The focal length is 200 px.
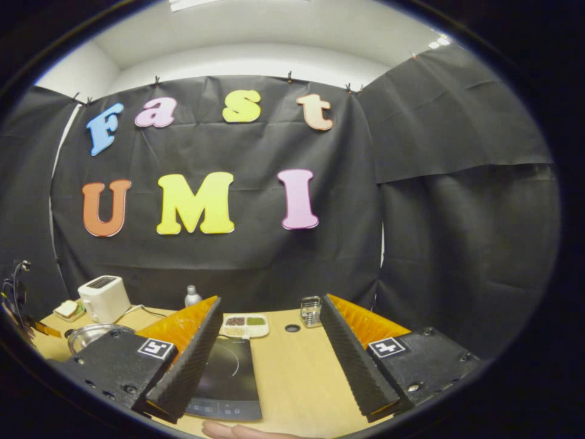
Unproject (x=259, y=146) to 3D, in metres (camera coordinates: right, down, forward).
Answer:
(-0.148, -0.401, 0.872)

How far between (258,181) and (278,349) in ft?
2.479

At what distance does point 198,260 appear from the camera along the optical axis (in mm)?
775

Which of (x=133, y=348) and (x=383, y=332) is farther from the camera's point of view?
(x=383, y=332)

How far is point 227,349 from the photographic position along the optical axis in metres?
0.401

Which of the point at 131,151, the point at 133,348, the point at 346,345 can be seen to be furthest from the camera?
the point at 131,151

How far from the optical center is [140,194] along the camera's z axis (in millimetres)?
688

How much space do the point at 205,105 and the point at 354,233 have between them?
3.544ft

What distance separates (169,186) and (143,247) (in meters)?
0.342

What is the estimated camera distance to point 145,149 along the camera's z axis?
0.695 meters

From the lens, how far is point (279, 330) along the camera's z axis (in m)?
0.581

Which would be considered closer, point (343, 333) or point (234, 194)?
point (343, 333)

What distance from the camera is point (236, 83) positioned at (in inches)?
33.86

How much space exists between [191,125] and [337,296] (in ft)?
4.019

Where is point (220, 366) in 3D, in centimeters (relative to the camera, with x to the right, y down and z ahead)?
(-15.9, 40.6, 32.3)

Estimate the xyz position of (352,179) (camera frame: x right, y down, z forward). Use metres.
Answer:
(0.303, -0.225, 0.930)

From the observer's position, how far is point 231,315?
25.84 inches

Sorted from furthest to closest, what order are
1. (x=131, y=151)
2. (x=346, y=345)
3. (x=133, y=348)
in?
(x=131, y=151) > (x=346, y=345) > (x=133, y=348)

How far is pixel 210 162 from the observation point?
31.92 inches

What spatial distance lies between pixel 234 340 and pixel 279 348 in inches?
5.47

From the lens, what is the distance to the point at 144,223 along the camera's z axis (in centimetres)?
69.7

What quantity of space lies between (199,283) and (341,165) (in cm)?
93.7

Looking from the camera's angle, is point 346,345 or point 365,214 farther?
point 365,214
